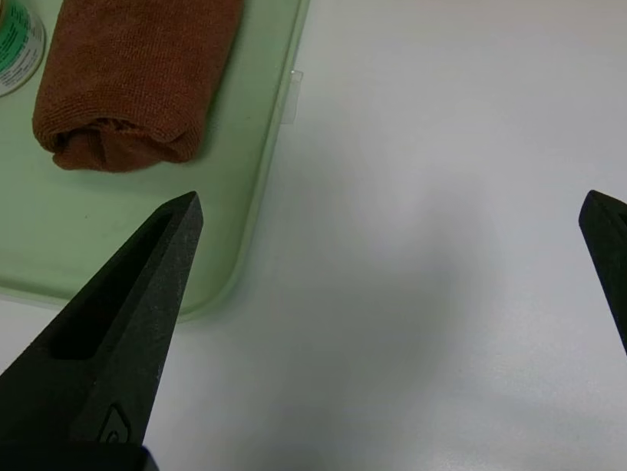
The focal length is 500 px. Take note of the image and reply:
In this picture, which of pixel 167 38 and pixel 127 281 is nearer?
pixel 127 281

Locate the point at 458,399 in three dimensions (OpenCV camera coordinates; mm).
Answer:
(62, 70, 209)

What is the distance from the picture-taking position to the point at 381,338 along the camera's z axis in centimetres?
22.1

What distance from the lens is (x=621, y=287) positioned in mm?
95

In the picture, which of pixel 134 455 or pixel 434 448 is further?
pixel 434 448

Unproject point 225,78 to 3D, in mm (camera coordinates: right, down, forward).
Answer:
(-46, -82, 263)

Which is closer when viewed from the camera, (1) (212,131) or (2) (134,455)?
(2) (134,455)

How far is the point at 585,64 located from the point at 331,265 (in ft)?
0.54

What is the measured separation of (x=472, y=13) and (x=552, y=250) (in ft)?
0.43

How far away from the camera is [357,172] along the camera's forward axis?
0.24 meters

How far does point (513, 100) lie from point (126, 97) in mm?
178

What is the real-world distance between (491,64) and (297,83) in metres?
0.10

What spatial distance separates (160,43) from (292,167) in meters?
0.08

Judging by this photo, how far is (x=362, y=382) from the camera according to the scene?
0.22 meters

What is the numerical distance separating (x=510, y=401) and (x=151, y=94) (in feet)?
0.63

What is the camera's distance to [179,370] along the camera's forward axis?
0.23 metres

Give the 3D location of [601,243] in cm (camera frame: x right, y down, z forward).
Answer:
(6.2, 0.2, 10.4)

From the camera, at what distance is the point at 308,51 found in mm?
263

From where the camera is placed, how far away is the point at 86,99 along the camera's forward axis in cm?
19.1

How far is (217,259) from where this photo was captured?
0.784 feet

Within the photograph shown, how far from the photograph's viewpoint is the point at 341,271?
231 millimetres

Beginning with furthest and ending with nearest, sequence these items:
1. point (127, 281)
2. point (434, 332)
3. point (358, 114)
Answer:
point (358, 114), point (434, 332), point (127, 281)

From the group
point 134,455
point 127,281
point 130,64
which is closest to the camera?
point 134,455
